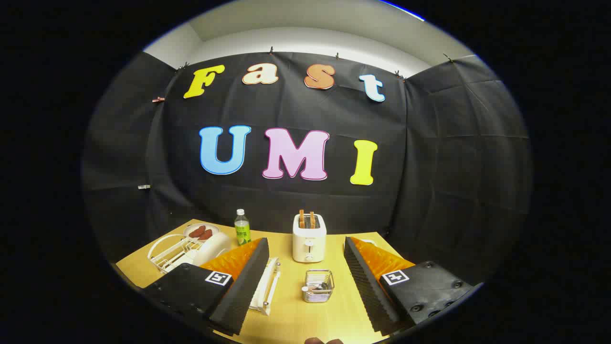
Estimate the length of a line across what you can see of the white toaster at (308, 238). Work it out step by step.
Real size ~ 11.4 cm
Edges: (292, 238), (325, 238)
Size in the image = 325 - 292 = 33 px
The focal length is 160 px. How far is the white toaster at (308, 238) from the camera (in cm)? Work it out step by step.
Depth = focal length * real size / size in the image = 160 * 11.4 / 33 = 55.3 cm
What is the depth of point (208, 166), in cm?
74.3
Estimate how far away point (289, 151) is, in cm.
81.7
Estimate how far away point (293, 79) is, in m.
0.791
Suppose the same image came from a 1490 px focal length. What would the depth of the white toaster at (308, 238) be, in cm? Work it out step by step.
Depth = focal length * real size / size in the image = 1490 * 11.4 / 33 = 514.7 cm
